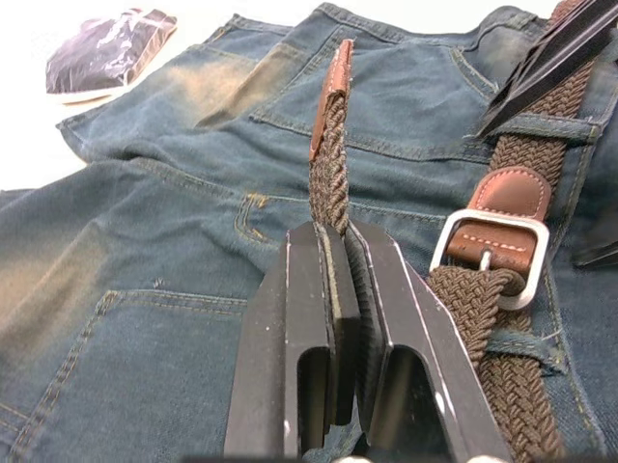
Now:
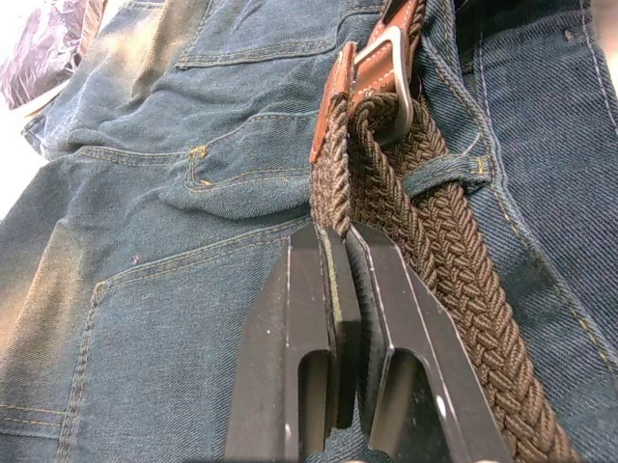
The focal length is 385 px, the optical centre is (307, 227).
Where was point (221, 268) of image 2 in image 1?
hidden
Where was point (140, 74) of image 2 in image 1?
[213, 113]
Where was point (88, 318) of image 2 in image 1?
[87, 324]
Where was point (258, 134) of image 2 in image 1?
hidden
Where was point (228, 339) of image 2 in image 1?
hidden
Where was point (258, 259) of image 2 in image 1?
hidden
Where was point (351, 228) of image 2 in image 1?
on the gripper
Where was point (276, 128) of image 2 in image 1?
hidden
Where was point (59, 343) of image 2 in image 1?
[47, 341]
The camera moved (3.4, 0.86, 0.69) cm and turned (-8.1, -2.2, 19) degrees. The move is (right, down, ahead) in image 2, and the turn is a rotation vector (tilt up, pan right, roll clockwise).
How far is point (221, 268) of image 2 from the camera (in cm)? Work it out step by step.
In image 1: hidden, so can't triangulate
Depth by eye ≈ 19.4 cm
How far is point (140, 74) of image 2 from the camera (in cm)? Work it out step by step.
In image 1: (213, 113)
Lens distortion: small
With the camera's turn undone = (213, 113) rotated by (8.1, 2.2, -19) degrees = (182, 90)
Parallax in x = 182 − 140 = 42 px
Pixels from centre = 182 − 307 = -125 px
Depth = (focal length × move right − pixels from centre × move ahead) ÷ parallax = (385 × 3.4 − (-125) × 0.69) ÷ 42 = (1309 − (-86.25)) ÷ 42 = 1395.25 ÷ 42 = 33.2 cm
